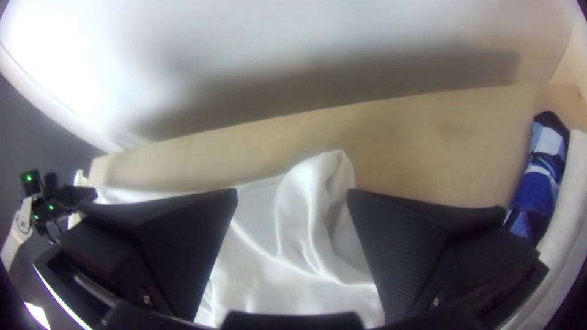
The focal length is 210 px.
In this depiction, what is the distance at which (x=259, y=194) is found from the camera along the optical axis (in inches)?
7.24

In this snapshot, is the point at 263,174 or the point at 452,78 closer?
the point at 263,174

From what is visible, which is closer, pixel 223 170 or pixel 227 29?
pixel 223 170

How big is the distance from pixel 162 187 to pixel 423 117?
0.314 m

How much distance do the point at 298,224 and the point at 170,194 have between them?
18.5 cm

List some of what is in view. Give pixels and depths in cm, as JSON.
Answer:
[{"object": "shirt", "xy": [312, 220], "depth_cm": 12.9}]

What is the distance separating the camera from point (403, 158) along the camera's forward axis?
150mm

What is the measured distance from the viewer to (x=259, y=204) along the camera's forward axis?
0.180m

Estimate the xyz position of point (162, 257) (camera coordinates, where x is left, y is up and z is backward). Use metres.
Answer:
(0.043, -0.039, -0.051)

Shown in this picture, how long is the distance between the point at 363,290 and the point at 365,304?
1.2 centimetres

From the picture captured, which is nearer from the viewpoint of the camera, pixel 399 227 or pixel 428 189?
pixel 399 227

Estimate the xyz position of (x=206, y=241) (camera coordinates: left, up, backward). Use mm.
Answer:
(39, -45, -80)

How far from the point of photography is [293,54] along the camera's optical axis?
13.37 inches

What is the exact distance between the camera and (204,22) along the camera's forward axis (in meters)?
0.277

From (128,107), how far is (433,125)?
76.5 centimetres

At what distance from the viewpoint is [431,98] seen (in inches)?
6.25

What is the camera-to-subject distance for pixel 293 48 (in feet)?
1.080

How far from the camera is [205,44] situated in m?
0.319
